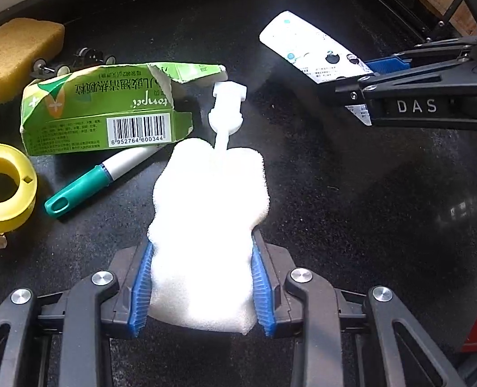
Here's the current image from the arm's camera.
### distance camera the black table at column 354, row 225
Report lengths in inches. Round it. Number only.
8

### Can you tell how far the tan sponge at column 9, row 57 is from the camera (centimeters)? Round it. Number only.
13

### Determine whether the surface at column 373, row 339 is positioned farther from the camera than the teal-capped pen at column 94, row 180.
No

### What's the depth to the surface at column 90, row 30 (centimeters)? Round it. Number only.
21

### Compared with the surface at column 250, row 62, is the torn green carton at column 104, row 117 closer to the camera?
Yes

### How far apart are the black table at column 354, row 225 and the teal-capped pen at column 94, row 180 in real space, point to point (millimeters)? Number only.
184

